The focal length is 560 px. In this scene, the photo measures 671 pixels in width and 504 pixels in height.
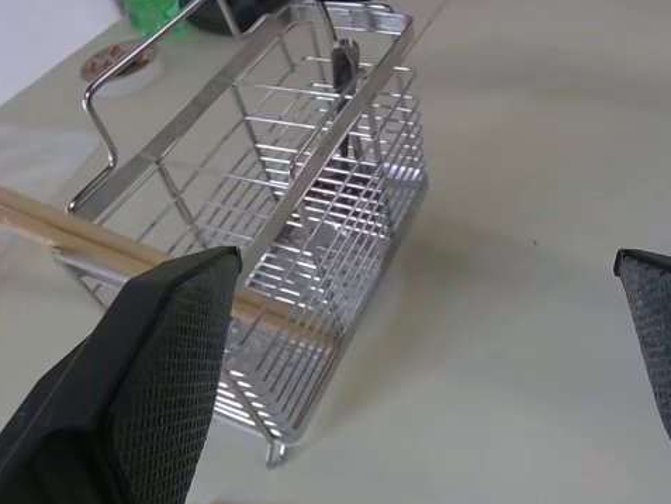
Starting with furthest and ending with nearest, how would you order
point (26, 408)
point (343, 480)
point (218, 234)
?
point (218, 234)
point (343, 480)
point (26, 408)

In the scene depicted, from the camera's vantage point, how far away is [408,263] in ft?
1.182

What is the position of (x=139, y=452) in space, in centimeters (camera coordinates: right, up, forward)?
(-2.2, -2.3, 6.6)

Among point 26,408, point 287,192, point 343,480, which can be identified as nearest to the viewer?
point 26,408

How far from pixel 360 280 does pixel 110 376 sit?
0.281 m

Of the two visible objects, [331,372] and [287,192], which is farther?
[331,372]

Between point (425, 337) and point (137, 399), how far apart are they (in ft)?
0.889

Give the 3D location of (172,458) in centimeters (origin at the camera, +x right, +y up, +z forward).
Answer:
(-2.1, -2.6, 7.4)

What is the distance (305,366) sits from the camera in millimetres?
311

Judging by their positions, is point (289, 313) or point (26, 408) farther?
point (289, 313)

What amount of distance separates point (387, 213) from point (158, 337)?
0.949ft

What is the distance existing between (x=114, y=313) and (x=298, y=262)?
20.5cm

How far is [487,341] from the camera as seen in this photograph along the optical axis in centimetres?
31.3

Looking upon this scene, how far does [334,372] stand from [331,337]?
21 millimetres

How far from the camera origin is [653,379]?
9.0cm

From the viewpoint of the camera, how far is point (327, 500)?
0.278 metres

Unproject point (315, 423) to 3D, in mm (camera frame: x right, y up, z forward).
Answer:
(-10, -92, 306)

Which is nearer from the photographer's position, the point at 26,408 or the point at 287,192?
the point at 26,408

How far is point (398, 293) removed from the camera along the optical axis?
0.348 metres

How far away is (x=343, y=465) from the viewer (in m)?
0.287

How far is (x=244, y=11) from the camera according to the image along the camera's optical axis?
1.986ft

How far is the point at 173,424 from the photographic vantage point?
2.94 inches

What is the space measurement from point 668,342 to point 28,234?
8.26 inches
